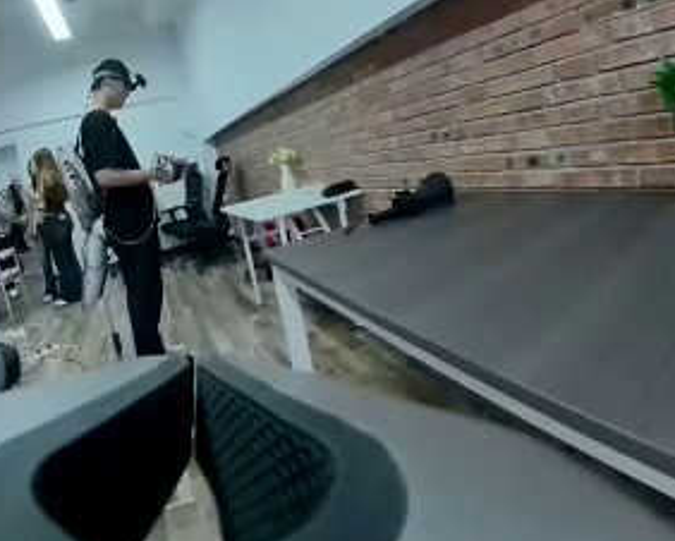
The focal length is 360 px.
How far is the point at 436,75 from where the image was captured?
131.3 centimetres

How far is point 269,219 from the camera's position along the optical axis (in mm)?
1785

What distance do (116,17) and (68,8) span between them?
2.841 feet

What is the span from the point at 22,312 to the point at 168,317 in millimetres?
1870

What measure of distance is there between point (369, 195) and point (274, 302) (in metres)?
1.166

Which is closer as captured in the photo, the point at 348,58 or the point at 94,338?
the point at 348,58

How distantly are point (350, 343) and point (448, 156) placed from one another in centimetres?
108.8

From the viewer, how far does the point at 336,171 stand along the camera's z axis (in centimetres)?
215.6

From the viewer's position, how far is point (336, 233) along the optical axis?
1.197 m

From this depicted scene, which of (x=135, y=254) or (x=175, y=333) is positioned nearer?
(x=135, y=254)

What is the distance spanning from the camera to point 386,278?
0.781 meters

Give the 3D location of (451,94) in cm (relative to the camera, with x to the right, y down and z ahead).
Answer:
(45.9, -62.2, 130.2)

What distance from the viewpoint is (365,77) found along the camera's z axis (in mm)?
1639

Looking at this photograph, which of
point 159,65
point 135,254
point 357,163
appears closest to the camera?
point 135,254

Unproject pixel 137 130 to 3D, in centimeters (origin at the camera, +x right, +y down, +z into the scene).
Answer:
(-242.8, -171.3, 376.3)

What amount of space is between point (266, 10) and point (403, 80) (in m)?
1.119

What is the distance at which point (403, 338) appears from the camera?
59.9 cm

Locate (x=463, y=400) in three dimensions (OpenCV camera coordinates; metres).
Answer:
(0.500, 0.509, 1.502)

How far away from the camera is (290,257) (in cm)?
104.2

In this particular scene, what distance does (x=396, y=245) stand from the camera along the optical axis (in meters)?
0.975

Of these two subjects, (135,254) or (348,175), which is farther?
(348,175)

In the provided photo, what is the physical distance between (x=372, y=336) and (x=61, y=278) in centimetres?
317.0

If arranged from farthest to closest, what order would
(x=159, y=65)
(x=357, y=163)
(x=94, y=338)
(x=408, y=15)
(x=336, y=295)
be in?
(x=159, y=65) > (x=94, y=338) > (x=357, y=163) > (x=408, y=15) > (x=336, y=295)
